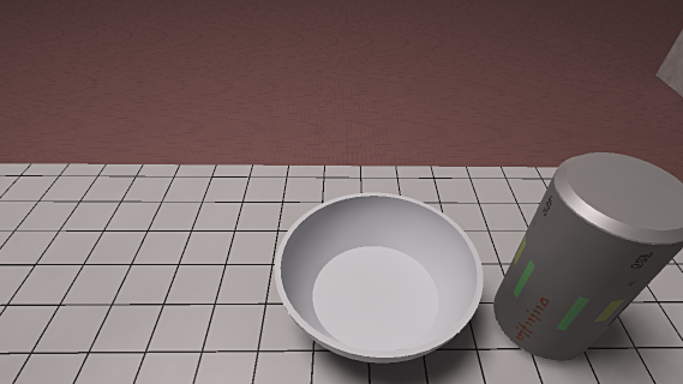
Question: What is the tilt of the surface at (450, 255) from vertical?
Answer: 26 deg

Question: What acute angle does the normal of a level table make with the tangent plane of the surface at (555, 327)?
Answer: 0 deg

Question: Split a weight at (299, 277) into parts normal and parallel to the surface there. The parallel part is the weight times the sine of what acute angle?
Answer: 59 deg

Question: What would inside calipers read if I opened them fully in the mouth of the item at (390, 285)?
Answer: 5 inches

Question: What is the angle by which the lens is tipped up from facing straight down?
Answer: 49 deg

